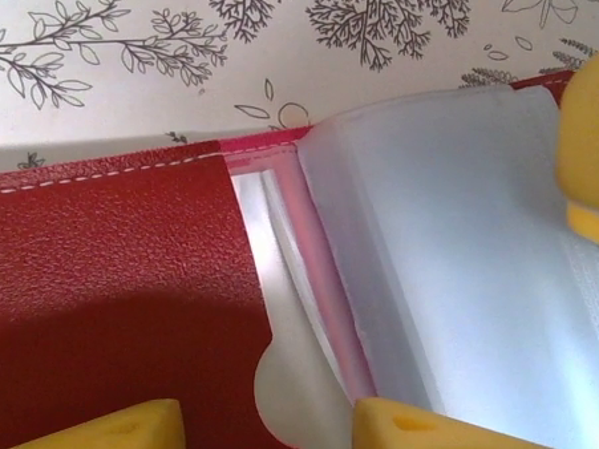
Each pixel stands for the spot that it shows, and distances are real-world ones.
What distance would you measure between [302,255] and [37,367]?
5.4cm

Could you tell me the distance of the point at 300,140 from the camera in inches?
4.49

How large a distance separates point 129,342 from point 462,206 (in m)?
0.071

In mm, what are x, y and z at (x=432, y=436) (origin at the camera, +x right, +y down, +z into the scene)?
(19, 30, 75)

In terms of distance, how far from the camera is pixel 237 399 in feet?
0.320

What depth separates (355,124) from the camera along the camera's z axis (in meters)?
0.105

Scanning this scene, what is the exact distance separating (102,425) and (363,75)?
0.095 metres

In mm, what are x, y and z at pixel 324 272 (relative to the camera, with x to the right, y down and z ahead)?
(5, 10, 109)

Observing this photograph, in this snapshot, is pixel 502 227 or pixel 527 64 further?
pixel 527 64

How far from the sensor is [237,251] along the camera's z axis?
10.2cm

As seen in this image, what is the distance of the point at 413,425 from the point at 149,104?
0.079 m

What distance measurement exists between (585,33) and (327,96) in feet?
0.279

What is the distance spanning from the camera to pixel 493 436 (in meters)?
0.075

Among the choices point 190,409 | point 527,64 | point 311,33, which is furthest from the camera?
point 527,64

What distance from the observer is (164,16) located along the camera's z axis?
11.2 centimetres

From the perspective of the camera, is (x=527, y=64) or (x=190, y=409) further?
(x=527, y=64)

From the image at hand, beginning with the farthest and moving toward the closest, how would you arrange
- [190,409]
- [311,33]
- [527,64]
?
[527,64] > [311,33] > [190,409]

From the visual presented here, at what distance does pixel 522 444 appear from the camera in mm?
72

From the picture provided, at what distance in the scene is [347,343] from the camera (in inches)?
4.25

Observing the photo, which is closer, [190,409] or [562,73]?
[190,409]

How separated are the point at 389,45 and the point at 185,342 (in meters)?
0.087

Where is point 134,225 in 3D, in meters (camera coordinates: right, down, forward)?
(-0.031, 0.000, 0.094)

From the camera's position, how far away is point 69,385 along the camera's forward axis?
0.281 feet
